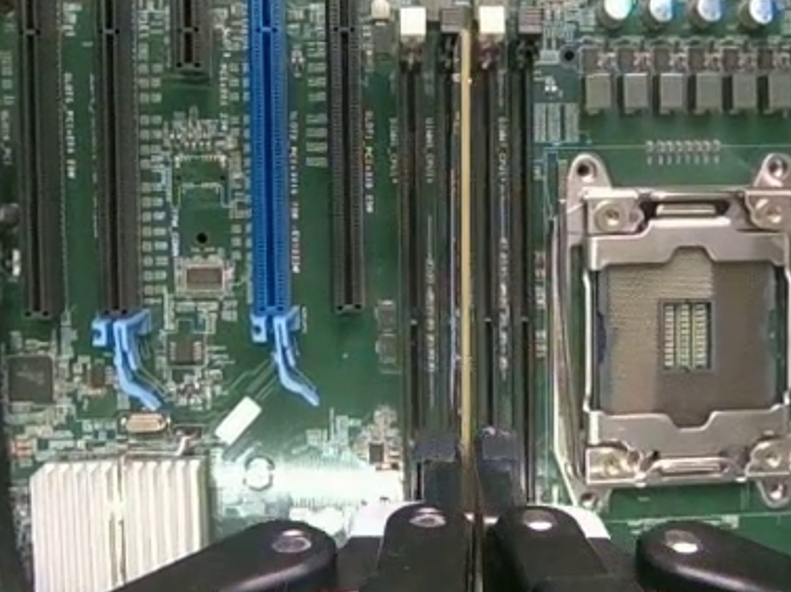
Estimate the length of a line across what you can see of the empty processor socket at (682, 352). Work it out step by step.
True size ≈ 8.4 cm
Edge pixels: (682, 187), (682, 483)
Size in the image = 483 - 187 = 296 px
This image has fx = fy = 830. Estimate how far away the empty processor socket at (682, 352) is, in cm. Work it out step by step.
Depth = focal length · true size / size in the image = 830 · 8.4 / 296 = 23.6 cm
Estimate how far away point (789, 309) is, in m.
0.233
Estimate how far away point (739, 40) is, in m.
0.236
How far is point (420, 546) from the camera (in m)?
0.101
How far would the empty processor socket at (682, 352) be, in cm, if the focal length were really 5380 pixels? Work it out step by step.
Depth = focal length · true size / size in the image = 5380 · 8.4 / 296 = 152.7 cm
